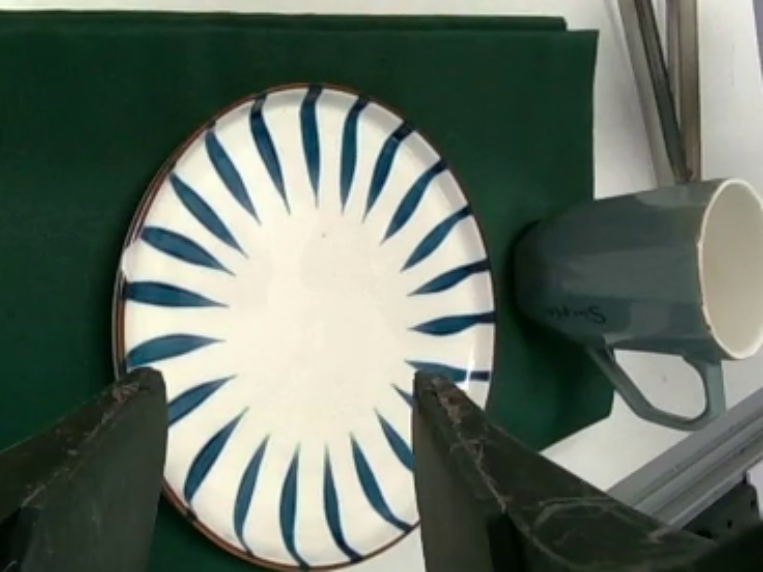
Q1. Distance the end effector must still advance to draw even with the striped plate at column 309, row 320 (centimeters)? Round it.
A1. approximately 13 cm

